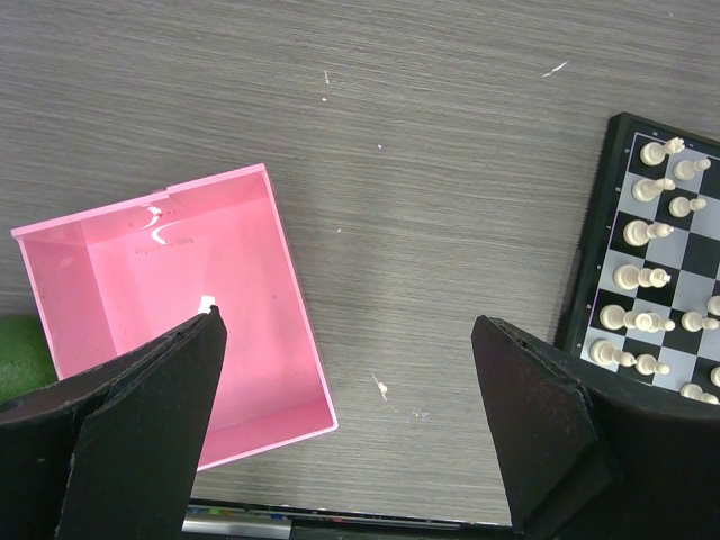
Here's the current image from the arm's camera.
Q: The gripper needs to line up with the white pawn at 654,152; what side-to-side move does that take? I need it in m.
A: From here, 0.234 m right.
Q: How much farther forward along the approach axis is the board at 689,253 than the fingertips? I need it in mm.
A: Approx. 150 mm.
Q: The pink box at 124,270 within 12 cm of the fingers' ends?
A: No.
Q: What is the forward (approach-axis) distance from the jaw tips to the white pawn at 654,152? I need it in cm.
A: Roughly 20.7 cm.
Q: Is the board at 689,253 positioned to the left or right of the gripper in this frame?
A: It's right for the board at 689,253.
